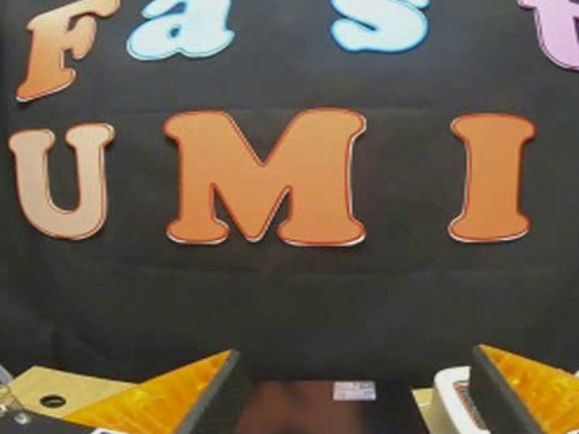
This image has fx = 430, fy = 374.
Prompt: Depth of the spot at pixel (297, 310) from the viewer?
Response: 0.829 m.

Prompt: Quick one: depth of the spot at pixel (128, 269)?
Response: 0.880 m.

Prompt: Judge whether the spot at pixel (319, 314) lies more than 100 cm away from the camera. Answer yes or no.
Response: No.

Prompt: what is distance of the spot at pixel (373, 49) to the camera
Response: 0.778 m.

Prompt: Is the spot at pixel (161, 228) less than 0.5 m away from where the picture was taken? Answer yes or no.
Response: No.

